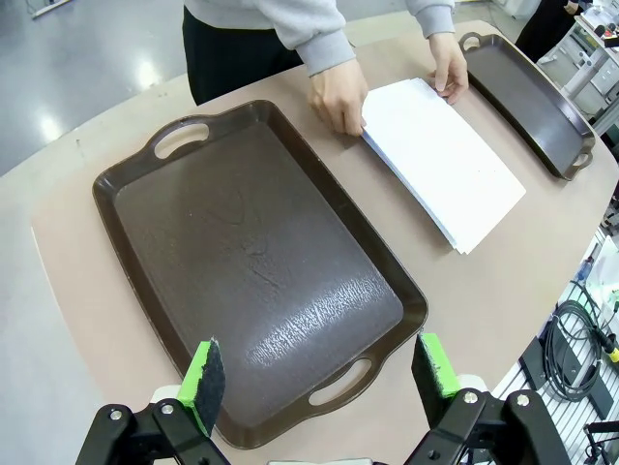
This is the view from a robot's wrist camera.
**Distance from camera: which is greater, point (40, 74) or point (561, 68)?**
point (561, 68)

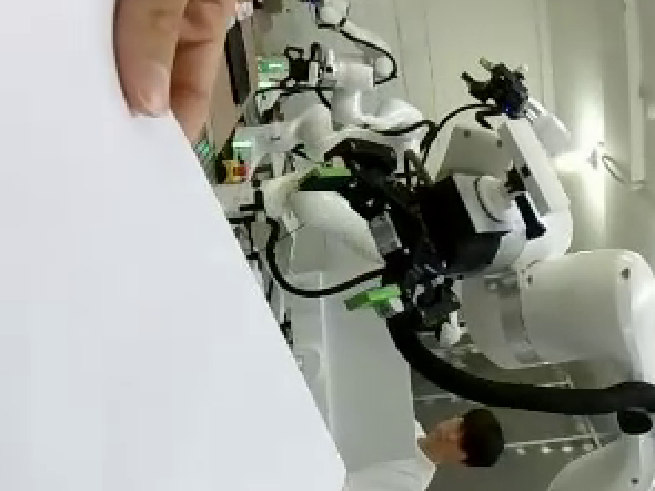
**Distance from camera: which is greater, point (611, 276) or point (600, 161)?**
point (600, 161)

